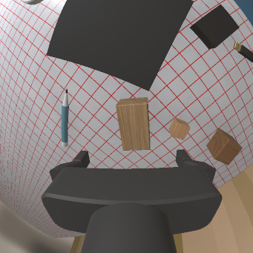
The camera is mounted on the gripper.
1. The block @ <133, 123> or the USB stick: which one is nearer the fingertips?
The block
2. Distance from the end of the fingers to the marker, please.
About 6 inches
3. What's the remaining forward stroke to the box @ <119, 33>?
About 2 inches
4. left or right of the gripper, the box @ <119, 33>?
Left
